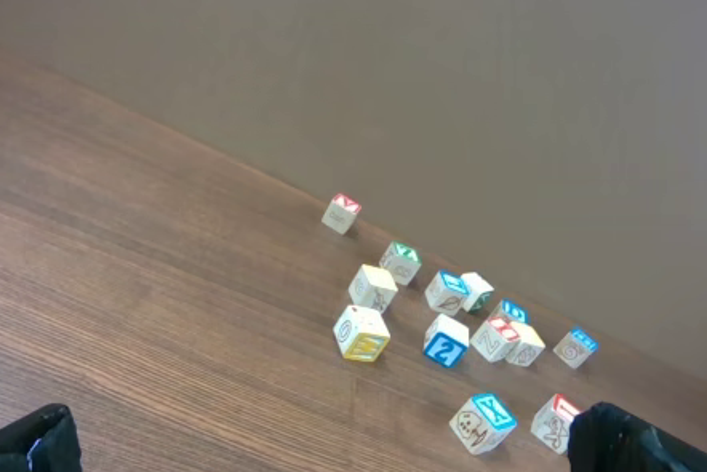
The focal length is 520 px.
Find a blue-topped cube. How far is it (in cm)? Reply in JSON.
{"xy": [483, 423], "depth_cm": 37.3}
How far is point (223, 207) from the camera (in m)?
0.508
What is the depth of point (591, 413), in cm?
9.8
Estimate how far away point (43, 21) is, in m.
0.569
